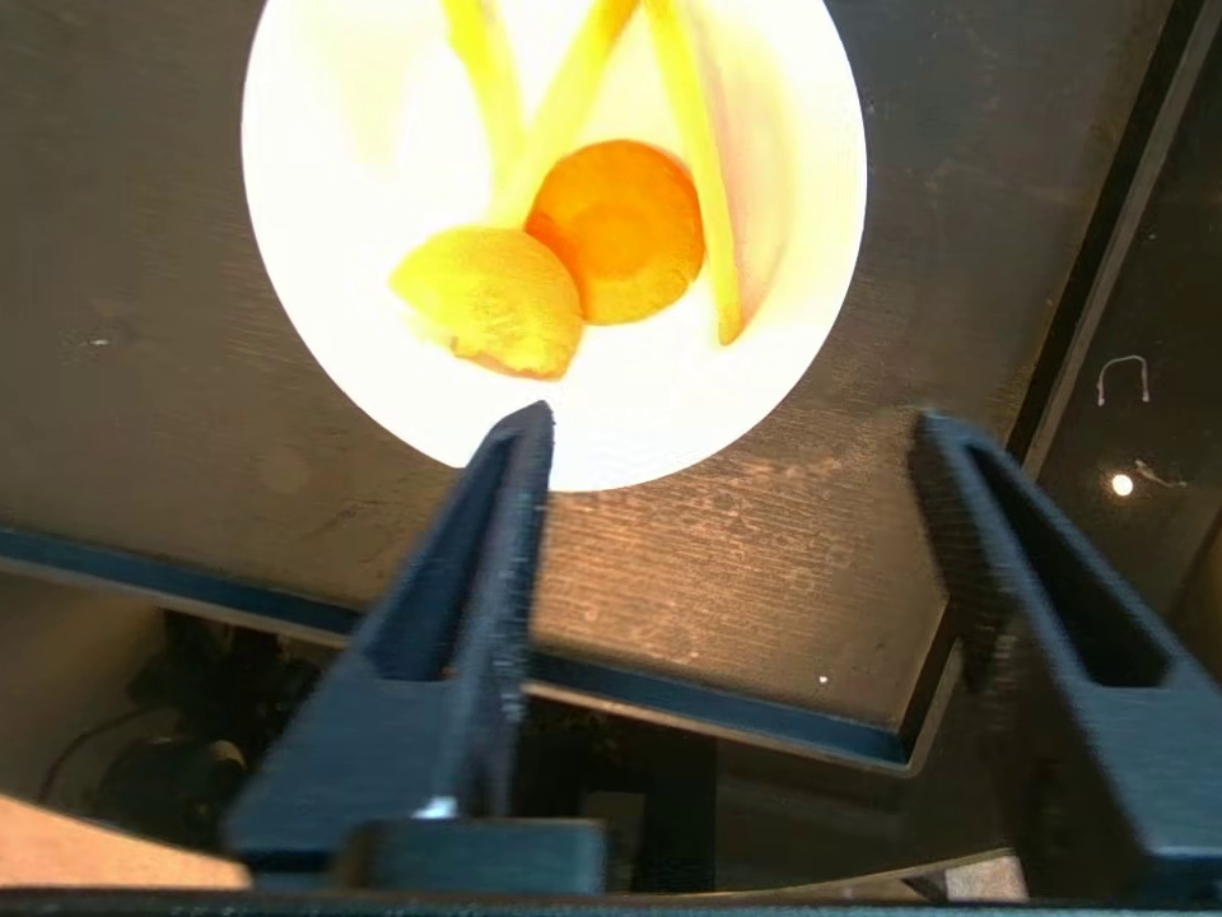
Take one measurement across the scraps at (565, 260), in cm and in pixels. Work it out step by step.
Real size ≈ 7.0 cm
Edges: (565, 57), (565, 371)
Size in pixels = 371 - 57 = 314 px
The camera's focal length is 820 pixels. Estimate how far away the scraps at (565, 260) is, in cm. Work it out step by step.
Depth = focal length · real size / size in pixels = 820 · 7.0 / 314 = 18.3 cm
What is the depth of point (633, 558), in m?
0.240
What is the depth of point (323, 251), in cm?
17.8
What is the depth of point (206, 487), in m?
0.246
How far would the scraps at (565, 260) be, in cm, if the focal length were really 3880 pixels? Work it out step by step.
Depth = focal length · real size / size in pixels = 3880 · 7.0 / 314 = 86.5 cm
